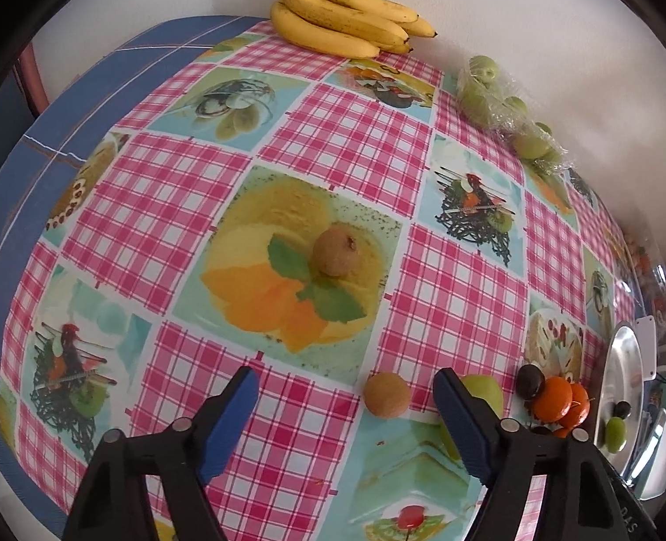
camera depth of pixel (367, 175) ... 19.0 cm
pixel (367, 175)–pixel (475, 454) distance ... 18.2 cm
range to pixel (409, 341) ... 15.3 cm
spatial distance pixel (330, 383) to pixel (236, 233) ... 10.3 cm
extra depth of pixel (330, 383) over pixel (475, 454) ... 7.6 cm
